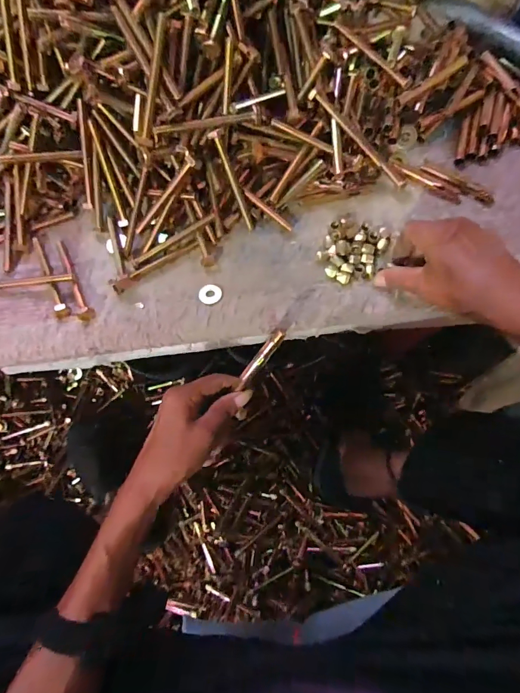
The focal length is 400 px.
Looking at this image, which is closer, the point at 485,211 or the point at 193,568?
the point at 485,211

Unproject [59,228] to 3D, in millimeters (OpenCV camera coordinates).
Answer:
(-236, -138, 471)

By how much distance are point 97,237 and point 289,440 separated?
0.468 meters

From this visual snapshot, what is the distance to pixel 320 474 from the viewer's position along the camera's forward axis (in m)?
0.702

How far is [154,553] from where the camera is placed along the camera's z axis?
0.723 meters

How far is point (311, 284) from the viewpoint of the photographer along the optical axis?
16.77 inches

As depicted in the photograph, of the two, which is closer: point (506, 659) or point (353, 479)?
point (506, 659)

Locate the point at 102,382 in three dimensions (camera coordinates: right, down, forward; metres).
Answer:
(-0.325, 0.076, 0.810)

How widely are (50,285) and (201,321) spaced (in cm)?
17.2

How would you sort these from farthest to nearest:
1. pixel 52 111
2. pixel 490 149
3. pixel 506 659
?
1. pixel 490 149
2. pixel 52 111
3. pixel 506 659

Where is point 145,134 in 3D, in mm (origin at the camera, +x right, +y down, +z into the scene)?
(-109, -200, 383)

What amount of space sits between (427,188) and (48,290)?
439 millimetres

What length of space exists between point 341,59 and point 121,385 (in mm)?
665

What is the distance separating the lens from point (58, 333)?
42.0 centimetres

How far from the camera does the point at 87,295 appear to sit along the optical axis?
1.419 feet

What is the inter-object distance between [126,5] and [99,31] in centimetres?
3.3

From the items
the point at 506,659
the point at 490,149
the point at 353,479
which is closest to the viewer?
the point at 506,659

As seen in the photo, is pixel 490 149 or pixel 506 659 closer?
pixel 506 659

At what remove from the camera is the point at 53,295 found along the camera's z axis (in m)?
0.433

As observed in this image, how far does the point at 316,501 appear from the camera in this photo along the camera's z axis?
687 mm

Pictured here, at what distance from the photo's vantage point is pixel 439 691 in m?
0.315

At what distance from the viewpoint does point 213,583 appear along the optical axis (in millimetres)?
711

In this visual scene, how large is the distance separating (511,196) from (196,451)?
440mm
